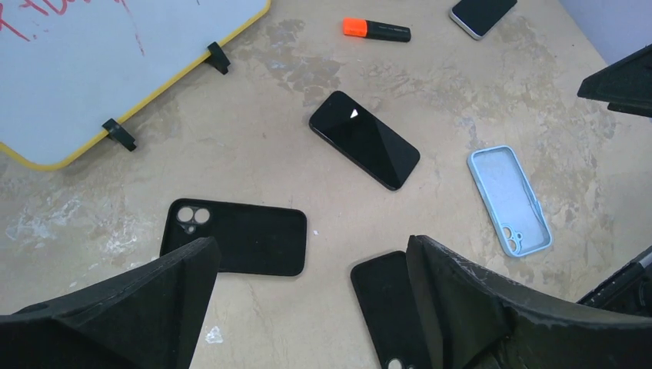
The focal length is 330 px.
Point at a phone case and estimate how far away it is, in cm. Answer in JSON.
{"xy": [259, 232], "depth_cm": 37.1}
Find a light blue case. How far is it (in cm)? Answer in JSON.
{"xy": [512, 205], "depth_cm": 45.4}
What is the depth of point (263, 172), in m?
0.398
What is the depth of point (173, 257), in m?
0.112
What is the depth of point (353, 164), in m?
0.426
